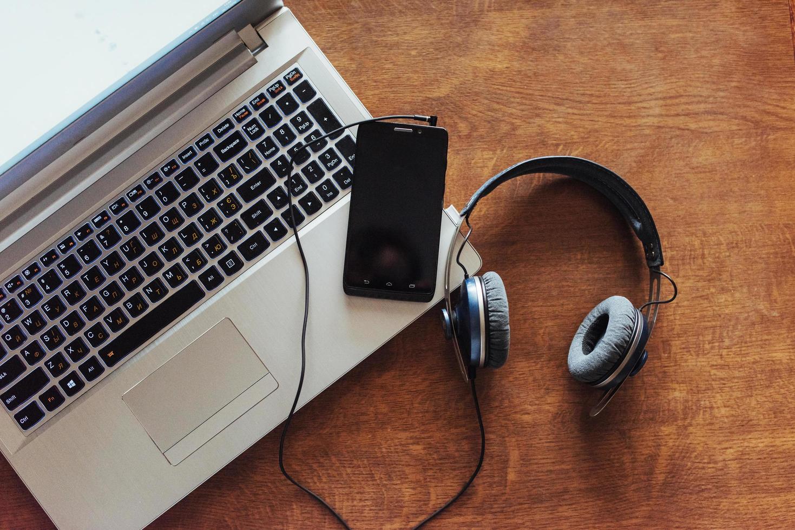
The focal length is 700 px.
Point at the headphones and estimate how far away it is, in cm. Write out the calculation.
Position in the image: (599, 328)
Opposite edges: (447, 338), (661, 247)
Size in pixels = √((661 − 447)² + (338 − 247)²) = 233 px
True size ≈ 18.1 cm
Depth = focal length × true size / size in pixels = 700 × 18.1 / 233 = 54.4 cm
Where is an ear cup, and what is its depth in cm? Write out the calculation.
Position in the image: (496, 320)
Opposite edges: (493, 272), (498, 367)
Size in pixels = √((498 − 493)² + (367 − 272)²) = 95 px
True size ≈ 7.2 cm
Depth = focal length × true size / size in pixels = 700 × 7.2 / 95 = 53.1 cm
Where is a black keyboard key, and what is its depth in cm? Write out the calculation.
Position in the image: (152, 323)
Opposite edges: (103, 360), (199, 287)
Size in pixels = √((199 − 103)² + (360 − 287)²) = 121 px
True size ≈ 9.3 cm
Depth = focal length × true size / size in pixels = 700 × 9.3 / 121 = 53.8 cm
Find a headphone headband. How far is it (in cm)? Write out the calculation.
Position in the image: (596, 182)
Opposite edges: (508, 167), (656, 226)
Size in pixels = √((656 − 508)² + (226 − 167)²) = 159 px
True size ≈ 12.9 cm
Depth = focal length × true size / size in pixels = 700 × 12.9 / 159 = 56.8 cm
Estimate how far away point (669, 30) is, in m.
0.612
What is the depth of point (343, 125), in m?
0.548
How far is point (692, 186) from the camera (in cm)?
60.3
